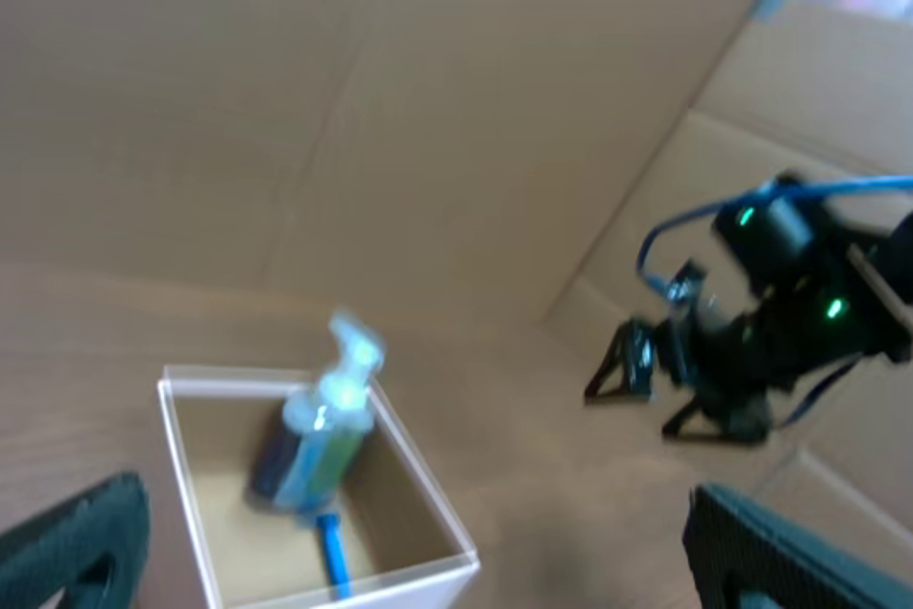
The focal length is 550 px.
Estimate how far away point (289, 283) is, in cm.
79.1
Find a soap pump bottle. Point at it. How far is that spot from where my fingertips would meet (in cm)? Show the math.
Where the fingertips would meet: at (414, 501), depth ≈ 9.5 cm
Soap pump bottle: at (303, 466), depth ≈ 43.4 cm
Ahead = object depth − fingertip depth = 43.4 − 9.5 = 33.9 cm
Right of the fingertips ≈ -9.1 cm
Down from the fingertips ≈ 9.2 cm
Total distance = √(ahead² + right² + down²) = √(33.9² + (-9.1)² + 9.2²) = 36.3 cm
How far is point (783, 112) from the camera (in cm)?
89.2
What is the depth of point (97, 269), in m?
0.635
